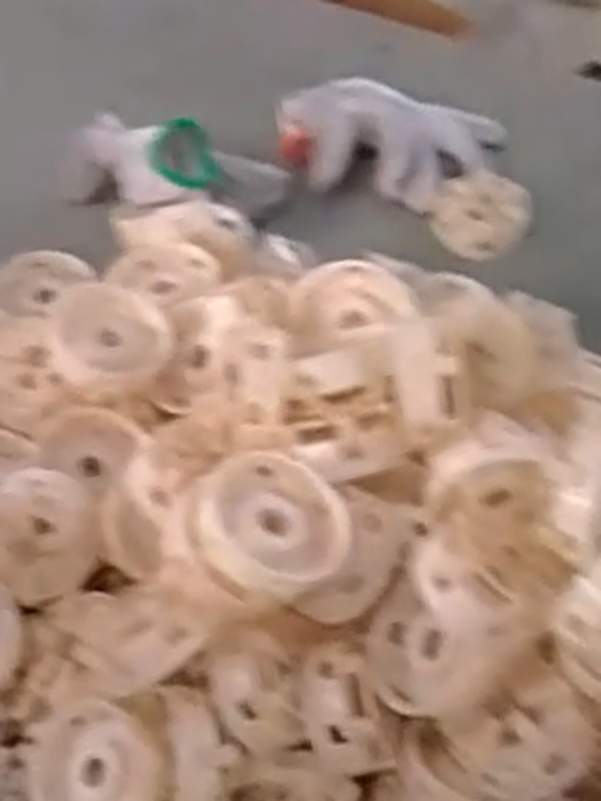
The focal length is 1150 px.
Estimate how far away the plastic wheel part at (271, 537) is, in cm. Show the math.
Edge pixels: (190, 527), (353, 527)
Actual size ≈ 7.5 cm
Apparent size = 353 - 190 = 163 px
Distance from the camera = focal length · actual size / apparent size = 1150 · 7.5 / 163 = 52.9 cm
